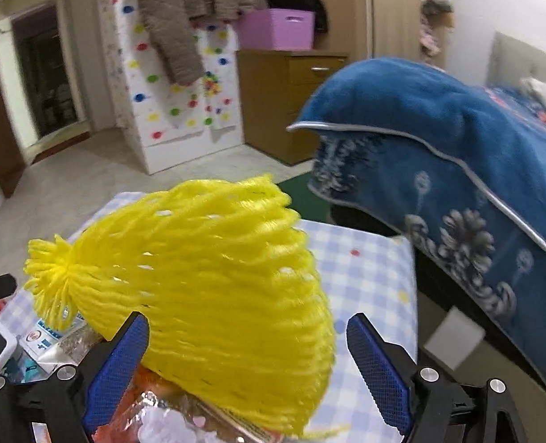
<question>Compute the depth of the spot at 413,368 in camera coordinates. I need it in centimetres. No need to be exact. Say it as you would aloud.</question>
<answer>Seven centimetres.</answer>
<question>Is the spot at 195,256 less than 4 centimetres away from where the picture was taken?</question>
<answer>No.</answer>
<question>Check whether the distance from the camera to the spot at 351,283 is below 10 centimetres.</question>
<answer>No.</answer>
<question>Estimate how far from the lens the spot at 30,149 is. I need it in centimetres. No need to be exact. Say it as you would aloud.</question>
<answer>Two hundred forty-one centimetres.</answer>
<question>Give an estimate of the distance between the spot at 92,100 and the spot at 195,256. I need it in centimetres. No need to be exact. Say it as you would aloud.</question>
<answer>Three hundred fifteen centimetres.</answer>
